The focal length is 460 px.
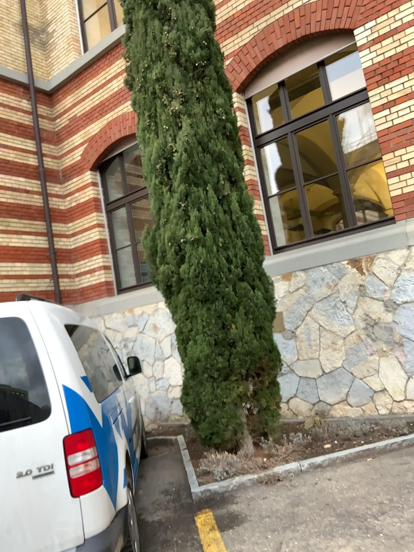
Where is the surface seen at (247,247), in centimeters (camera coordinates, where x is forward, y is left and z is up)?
(466, -42, 22)

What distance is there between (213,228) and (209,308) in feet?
2.57

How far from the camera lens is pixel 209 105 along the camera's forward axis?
15.8 ft

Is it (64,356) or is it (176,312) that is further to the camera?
(176,312)

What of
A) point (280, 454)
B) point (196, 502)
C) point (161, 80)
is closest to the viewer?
point (196, 502)

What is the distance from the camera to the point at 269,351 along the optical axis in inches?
182

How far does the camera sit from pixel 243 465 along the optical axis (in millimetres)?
4312

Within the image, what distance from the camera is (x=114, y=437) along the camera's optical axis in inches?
114

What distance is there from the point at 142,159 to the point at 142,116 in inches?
18.9

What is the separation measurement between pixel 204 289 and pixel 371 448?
2.13 m

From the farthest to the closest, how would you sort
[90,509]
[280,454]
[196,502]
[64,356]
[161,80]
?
[161,80], [280,454], [196,502], [64,356], [90,509]

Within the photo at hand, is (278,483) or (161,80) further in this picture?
(161,80)

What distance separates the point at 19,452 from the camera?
222cm

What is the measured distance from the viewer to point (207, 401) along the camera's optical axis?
448cm

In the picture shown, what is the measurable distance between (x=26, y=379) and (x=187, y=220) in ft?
8.38

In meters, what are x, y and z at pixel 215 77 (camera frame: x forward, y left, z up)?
(4.88, -0.10, 2.03)

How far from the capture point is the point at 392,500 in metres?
3.27

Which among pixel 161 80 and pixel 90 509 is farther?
pixel 161 80

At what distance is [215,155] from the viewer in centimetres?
473

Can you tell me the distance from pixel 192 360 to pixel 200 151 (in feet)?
6.93

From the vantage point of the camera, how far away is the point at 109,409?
3.06m

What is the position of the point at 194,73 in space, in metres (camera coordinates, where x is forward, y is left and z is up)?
(4.87, 0.13, 2.07)

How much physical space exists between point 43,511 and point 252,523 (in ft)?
5.47
